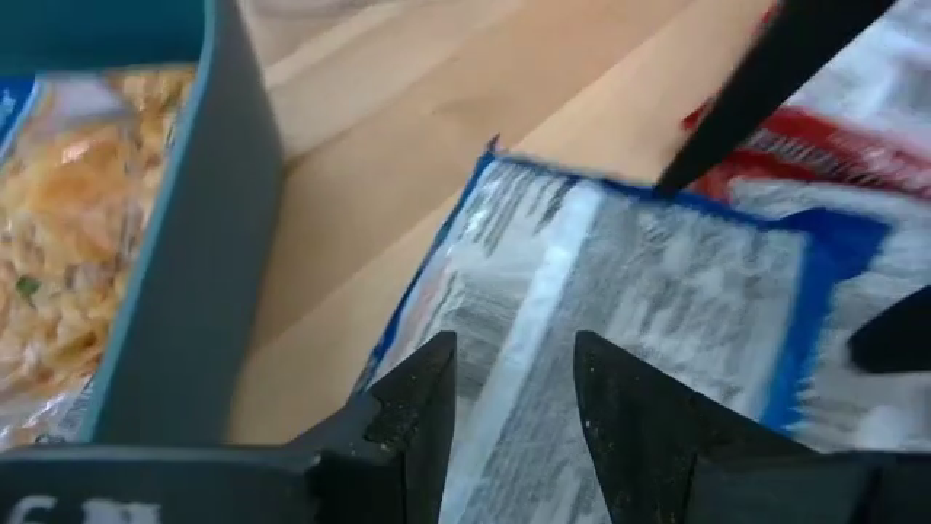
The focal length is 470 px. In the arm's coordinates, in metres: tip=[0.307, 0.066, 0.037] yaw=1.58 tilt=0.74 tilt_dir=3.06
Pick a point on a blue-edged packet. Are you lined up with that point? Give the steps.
Blue-edged packet: pixel (568, 255)
Going straight down, the gripper lands at: (488, 382)
Gap right in the picture ≈ 0.021 m
Gap up in the picture ≈ 0.033 m
Picture right, in the arm's axes = (cos(yaw), sin(yaw)) = (cos(1.58), sin(1.58)) = (-0.009, 1.000)
Picture up, in the arm's axes = (-sin(yaw), cos(yaw)) = (-1.000, -0.009)
Move = gap right · picture right + gap up · picture up = 0.021 · (-0.009, 1.000) + 0.033 · (-1.000, -0.009) = (-0.033, 0.021) m
Goal = tip + move = (0.307, 0.066) + (-0.033, 0.021) = (0.274, 0.087) m
Length of the move = √((-0.033)² + 0.021²) = 0.039 m
Lined up (within 0.02 m)? 0.039 ≥ 0.02, so no
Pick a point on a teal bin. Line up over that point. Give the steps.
Teal bin: pixel (179, 336)
Going straight down, the gripper lands at: (488, 382)
Gap right in the picture ≈ -0.076 m
Gap up in the picture ≈ 0.002 m
Picture right, in the arm's axes = (cos(yaw), sin(yaw)) = (cos(1.58), sin(1.58)) = (-0.009, 1.000)
Picture up, in the arm's axes = (-sin(yaw), cos(yaw)) = (-1.000, -0.009)
Move = gap right · picture right + gap up · picture up = -0.076 · (-0.009, 1.000) + 0.002 · (-1.000, -0.009) = (-0.001, -0.076) m
Goal = tip + move = (0.307, 0.066) + (-0.001, -0.076) = (0.306, -0.010) m
Length of the move = √((-0.001)² + (-0.076)²) = 0.076 m
Lined up before moving (within 0.02 m)? 0.076 ≥ 0.02, so no
